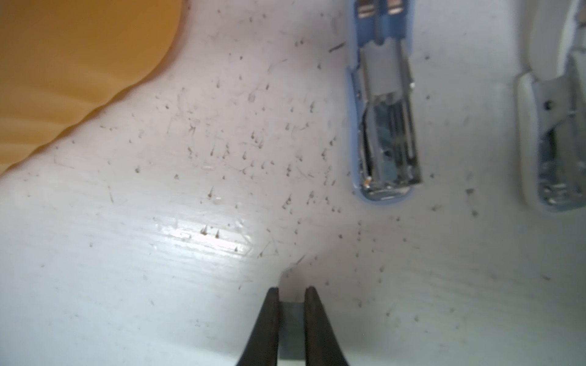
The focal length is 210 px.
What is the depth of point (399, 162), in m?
0.08
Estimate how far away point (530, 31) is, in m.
0.09
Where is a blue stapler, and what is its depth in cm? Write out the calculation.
Location: (383, 148)
Opposite edges: (348, 102), (409, 100)
Apparent size = √((409 − 348)² + (102 − 100)²) = 61 px
Real size ≈ 2.3 cm
Distance = focal length × real size / apparent size = 210 × 2.3 / 61 = 7.9 cm
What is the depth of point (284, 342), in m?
0.09
